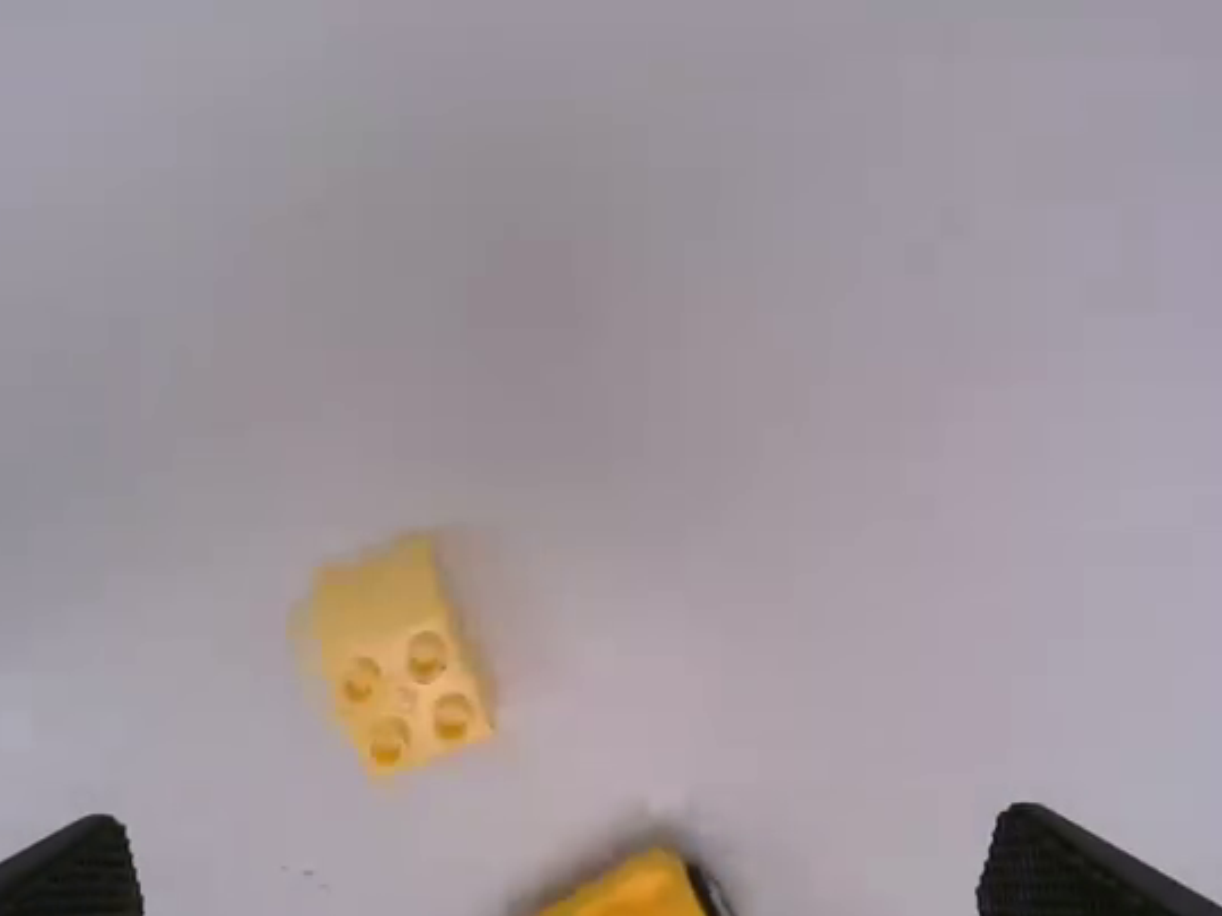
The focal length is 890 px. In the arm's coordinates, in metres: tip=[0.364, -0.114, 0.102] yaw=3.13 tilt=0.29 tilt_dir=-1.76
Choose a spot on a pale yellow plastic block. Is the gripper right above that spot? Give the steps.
Pale yellow plastic block: pixel (391, 654)
Going straight down, the gripper lands at: (534, 590)
Error right in the image ≈ -0.033 m
Error up in the image ≈ -0.010 m
Image right, in the arm's axes = (cos(yaw), sin(yaw)) = (cos(3.13), sin(3.13)) = (-1.000, 0.012)
Image up, in the arm's axes = (-sin(yaw), cos(yaw)) = (-0.012, -1.000)
Move = error right · image right + error up · image up = -0.033 · (-1.000, 0.012) + (-0.010) · (-0.012, -1.000) = (0.033, 0.010) m
Goal = tip + move = (0.364, -0.114) + (0.033, 0.010) = (0.397, -0.104) m
Length of the move = √(0.033² + 0.010²) = 0.034 m
Lined up (within 0.02 m)? 0.034 ≥ 0.02, so no
